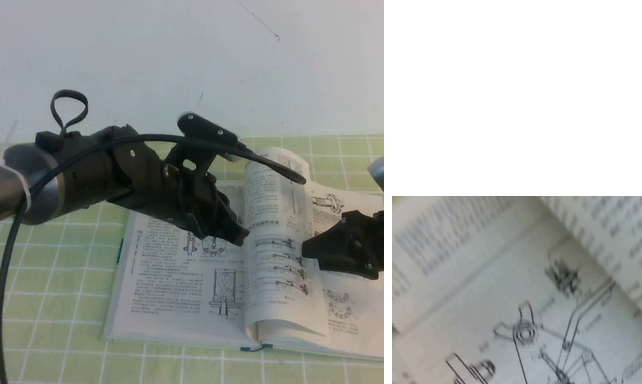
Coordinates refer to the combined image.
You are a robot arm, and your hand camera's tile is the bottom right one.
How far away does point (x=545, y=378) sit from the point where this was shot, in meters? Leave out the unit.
0.198
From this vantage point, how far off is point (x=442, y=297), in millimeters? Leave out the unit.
197
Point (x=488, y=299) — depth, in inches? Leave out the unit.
7.9
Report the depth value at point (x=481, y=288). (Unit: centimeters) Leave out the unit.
20.0
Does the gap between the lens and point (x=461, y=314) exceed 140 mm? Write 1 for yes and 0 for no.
1
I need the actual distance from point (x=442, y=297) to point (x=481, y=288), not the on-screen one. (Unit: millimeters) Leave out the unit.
19
